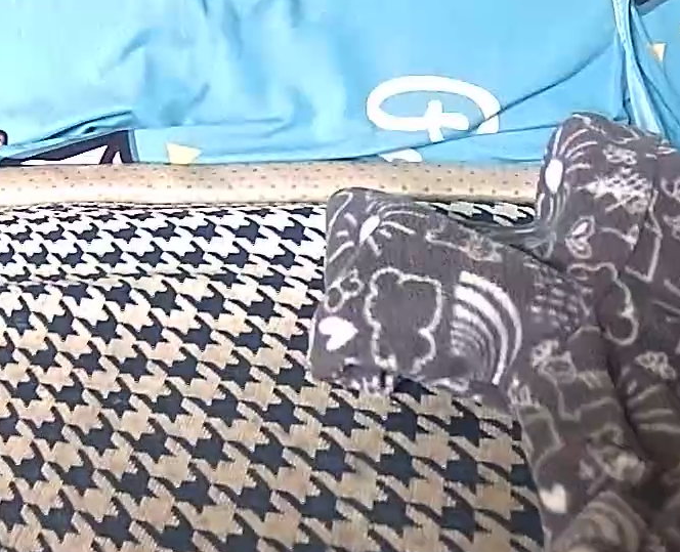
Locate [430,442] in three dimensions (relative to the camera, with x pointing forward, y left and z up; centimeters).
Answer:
(27.8, -3.3, -6.2)

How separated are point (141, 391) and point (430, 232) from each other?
0.447 ft

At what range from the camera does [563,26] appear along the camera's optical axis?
0.43 meters

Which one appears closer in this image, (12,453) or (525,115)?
(12,453)

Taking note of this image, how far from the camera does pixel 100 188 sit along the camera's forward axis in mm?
453

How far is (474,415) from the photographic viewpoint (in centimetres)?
28.8

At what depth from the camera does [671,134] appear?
428 mm

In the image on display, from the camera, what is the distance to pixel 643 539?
0.17 meters

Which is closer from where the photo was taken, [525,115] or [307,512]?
[307,512]

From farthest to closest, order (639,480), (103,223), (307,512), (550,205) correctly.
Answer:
(103,223), (550,205), (307,512), (639,480)

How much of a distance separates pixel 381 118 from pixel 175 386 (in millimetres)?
217

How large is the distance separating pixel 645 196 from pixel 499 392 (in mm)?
105

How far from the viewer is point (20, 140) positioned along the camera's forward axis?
1.598ft

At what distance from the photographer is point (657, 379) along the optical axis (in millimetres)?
256

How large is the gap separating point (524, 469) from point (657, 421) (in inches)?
2.10

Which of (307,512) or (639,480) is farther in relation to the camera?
(307,512)

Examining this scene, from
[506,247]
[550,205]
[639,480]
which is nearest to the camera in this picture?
[639,480]

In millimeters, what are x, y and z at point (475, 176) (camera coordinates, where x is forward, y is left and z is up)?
(437, -77, 59)

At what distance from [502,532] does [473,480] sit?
0.081 feet

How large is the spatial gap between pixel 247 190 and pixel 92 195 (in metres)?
0.10

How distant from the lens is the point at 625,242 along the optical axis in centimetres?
28.6

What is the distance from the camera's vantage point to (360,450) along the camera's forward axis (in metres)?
0.28

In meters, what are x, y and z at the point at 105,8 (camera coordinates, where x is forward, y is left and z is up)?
(0.463, 0.155, 0.178)
